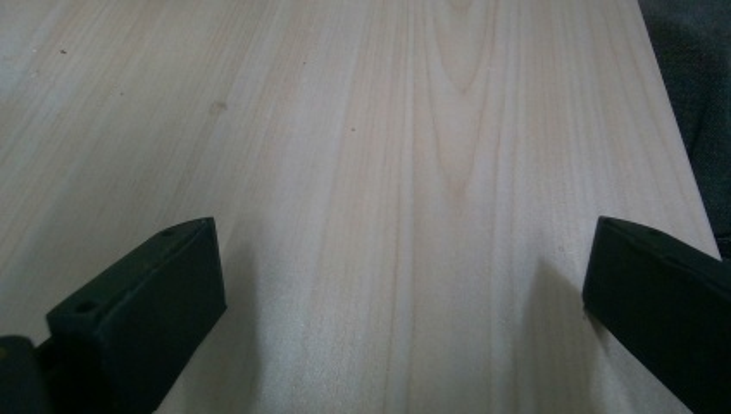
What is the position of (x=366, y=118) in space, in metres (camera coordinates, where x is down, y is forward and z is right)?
(-0.030, 0.125, 0.000)

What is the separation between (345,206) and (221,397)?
58mm

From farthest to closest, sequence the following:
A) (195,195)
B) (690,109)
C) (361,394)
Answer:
(690,109) > (195,195) > (361,394)

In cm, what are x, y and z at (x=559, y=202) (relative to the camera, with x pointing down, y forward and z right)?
(-0.1, 11.1, 5.8)

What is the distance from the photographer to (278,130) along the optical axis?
0.12 m

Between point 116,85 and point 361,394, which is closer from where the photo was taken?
point 361,394

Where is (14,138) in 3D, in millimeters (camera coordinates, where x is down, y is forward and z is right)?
(-22, 119, -113)

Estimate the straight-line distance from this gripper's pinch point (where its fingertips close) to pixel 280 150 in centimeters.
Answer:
4.5

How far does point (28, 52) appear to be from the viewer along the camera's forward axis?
0.448 feet

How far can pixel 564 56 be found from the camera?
0.456ft

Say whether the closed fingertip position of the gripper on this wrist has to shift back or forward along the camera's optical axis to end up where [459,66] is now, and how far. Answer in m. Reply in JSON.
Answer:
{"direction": "forward", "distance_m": 0.022}

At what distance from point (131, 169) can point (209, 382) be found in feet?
0.23

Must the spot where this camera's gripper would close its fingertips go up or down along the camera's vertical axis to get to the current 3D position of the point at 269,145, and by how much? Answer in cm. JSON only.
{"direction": "up", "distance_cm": 2.7}

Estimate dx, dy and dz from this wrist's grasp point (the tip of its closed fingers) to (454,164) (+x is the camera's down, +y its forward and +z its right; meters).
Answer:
(-0.021, 0.003, 0.018)

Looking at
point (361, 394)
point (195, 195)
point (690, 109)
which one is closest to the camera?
point (361, 394)

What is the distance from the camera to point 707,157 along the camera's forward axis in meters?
0.19

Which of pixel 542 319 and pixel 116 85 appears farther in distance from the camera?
pixel 116 85

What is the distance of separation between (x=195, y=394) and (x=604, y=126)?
0.14 meters

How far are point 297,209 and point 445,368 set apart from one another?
0.06m

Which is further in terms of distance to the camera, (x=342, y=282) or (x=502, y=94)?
(x=502, y=94)

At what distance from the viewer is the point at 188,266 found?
71 mm

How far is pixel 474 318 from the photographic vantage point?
9.6 centimetres

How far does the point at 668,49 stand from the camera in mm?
212

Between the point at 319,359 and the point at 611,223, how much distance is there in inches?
2.83

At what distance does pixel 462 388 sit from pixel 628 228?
0.167 feet

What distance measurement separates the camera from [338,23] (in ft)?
0.48

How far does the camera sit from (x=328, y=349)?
9.2cm
